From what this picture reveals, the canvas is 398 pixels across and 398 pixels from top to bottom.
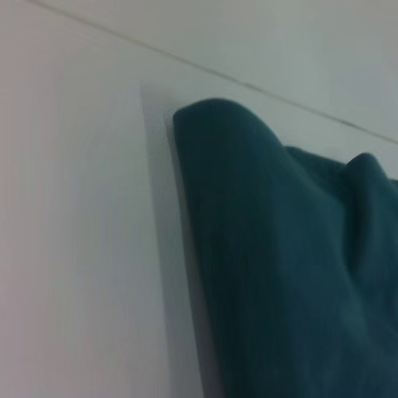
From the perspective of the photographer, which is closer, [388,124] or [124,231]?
[124,231]

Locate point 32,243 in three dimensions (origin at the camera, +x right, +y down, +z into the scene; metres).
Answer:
(-0.065, 0.017, 0.201)

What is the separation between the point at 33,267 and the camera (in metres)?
0.196

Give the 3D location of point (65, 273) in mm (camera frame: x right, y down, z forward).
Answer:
(-53, 30, 202)

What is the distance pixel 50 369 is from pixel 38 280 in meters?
0.033

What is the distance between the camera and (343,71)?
0.458m

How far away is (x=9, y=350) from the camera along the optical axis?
0.178 metres

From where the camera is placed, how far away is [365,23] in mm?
553

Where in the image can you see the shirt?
(331, 282)

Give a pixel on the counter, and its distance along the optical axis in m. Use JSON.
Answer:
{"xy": [58, 207], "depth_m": 0.215}

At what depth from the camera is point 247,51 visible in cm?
37.3

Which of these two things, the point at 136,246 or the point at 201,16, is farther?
the point at 201,16

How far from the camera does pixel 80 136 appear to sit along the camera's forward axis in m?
0.240

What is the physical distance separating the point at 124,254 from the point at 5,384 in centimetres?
7.0

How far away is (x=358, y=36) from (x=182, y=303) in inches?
15.87

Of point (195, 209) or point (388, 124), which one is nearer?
point (195, 209)

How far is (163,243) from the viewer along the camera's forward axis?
23.9cm

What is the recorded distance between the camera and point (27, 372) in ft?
0.582

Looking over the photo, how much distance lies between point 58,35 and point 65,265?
5.04 inches
